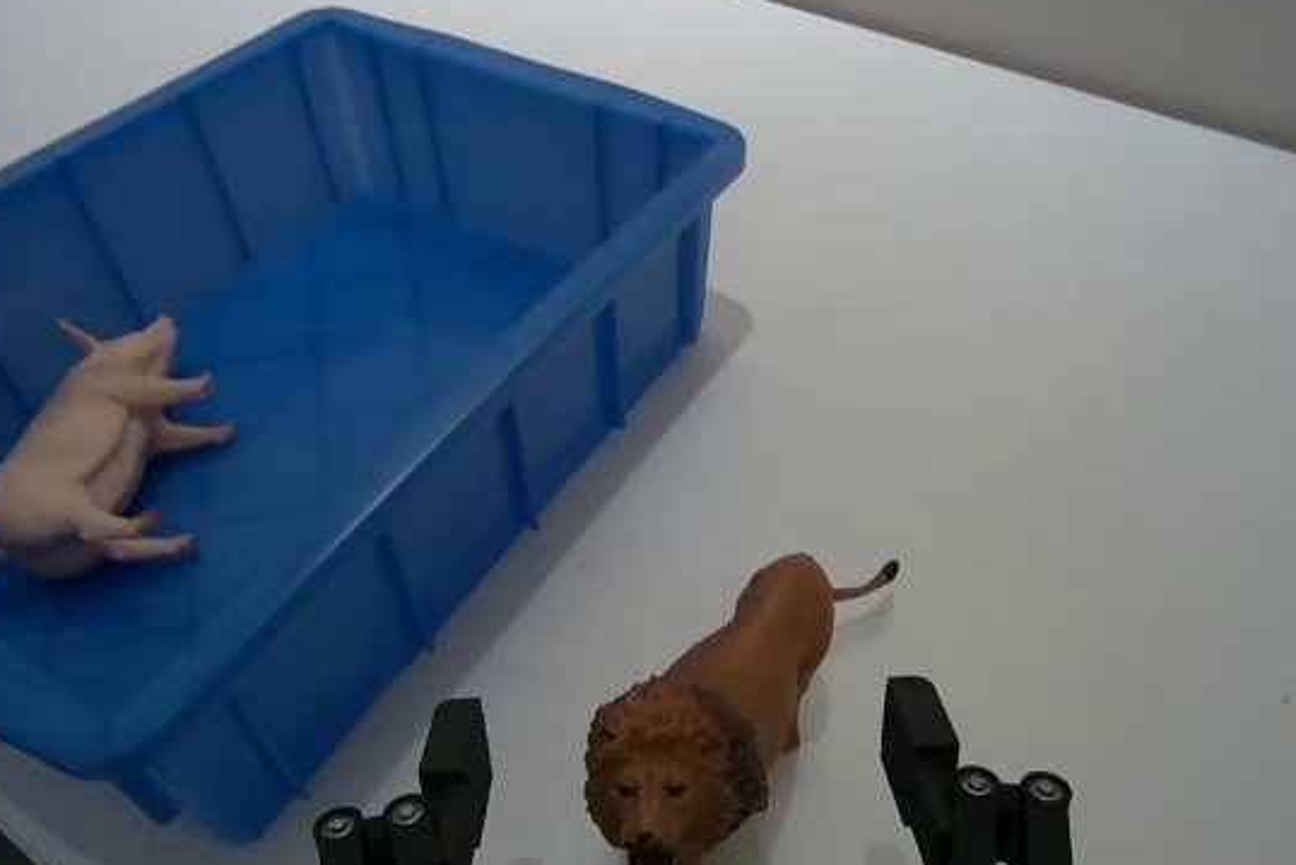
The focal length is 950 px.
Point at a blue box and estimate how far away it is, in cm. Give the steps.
Position in the image: (615, 119)
Opposite edges: (27, 156), (493, 565)
Size in the image = √((493 - 27)² + (565 - 156)²) = 620 px
Real size ≈ 18.1 cm
Depth = focal length · real size / size in the image = 950 · 18.1 / 620 = 27.7 cm
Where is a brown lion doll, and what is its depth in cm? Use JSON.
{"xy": [714, 697], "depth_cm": 17.2}
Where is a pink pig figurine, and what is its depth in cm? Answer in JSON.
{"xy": [95, 444], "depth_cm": 25.7}
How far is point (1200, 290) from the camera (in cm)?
36.0
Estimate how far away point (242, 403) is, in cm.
30.6
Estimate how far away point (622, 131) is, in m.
0.302
